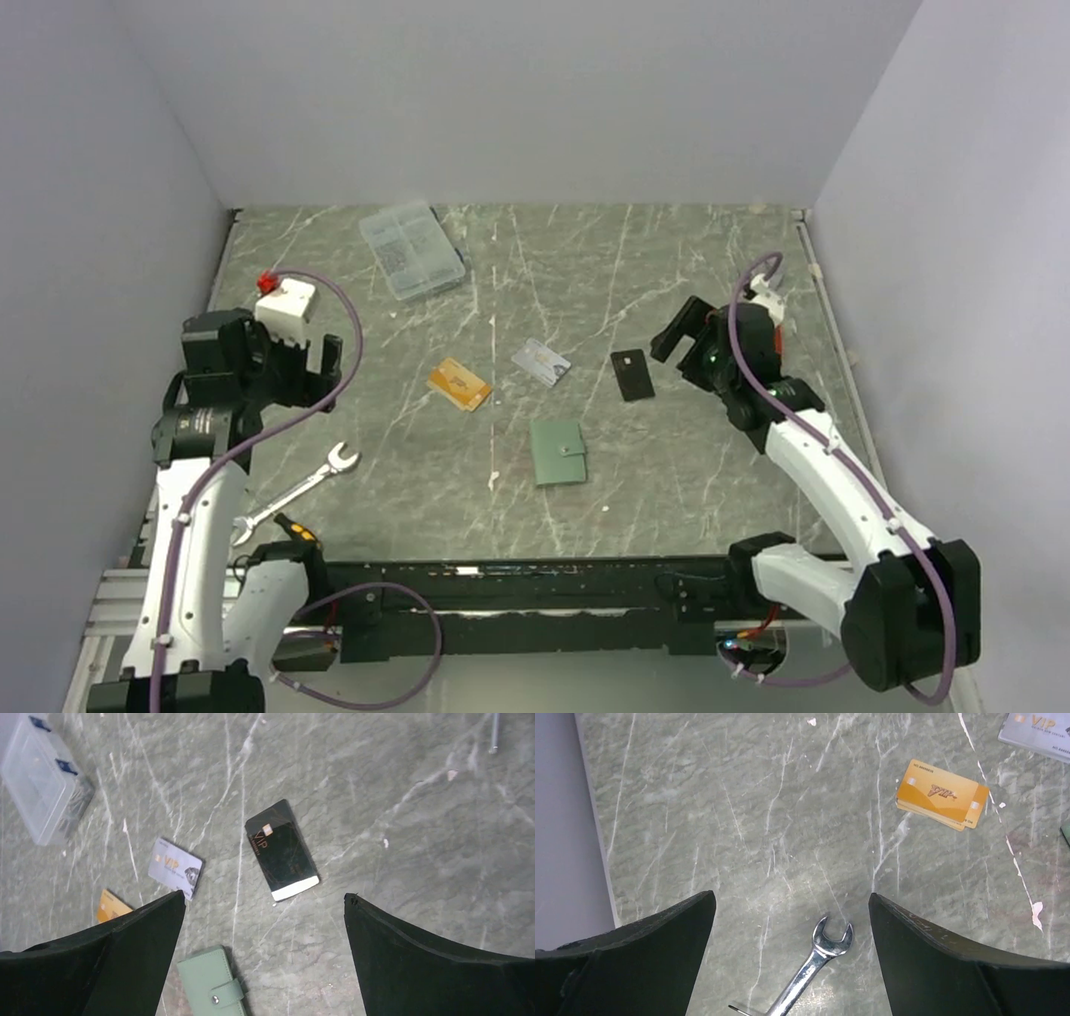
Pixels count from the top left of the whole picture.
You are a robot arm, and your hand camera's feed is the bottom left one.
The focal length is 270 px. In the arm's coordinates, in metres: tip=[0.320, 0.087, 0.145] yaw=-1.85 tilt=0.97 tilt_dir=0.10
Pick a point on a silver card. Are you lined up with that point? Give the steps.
Silver card: pixel (174, 866)
Where the gripper would land if lowered straight down: (333, 882)
Offset right in the picture ≈ -0.208 m
Offset up in the picture ≈ 0.014 m
Picture right, in the arm's axes = (cos(yaw), sin(yaw)) = (cos(-1.85), sin(-1.85)) = (-0.276, -0.961)
Picture up, in the arm's axes = (-sin(yaw), cos(yaw)) = (0.961, -0.276)
Move = offset right × picture right + offset up × picture up = -0.208 × (-0.276, -0.961) + 0.014 × (0.961, -0.276) = (0.071, 0.196) m
Target = tip + move = (0.320, 0.087) + (0.071, 0.196) = (0.391, 0.283) m
Length of the move = √(0.071² + 0.196²) = 0.208 m
Lined up (within 0.02 m)? 0.208 ≥ 0.02, so no
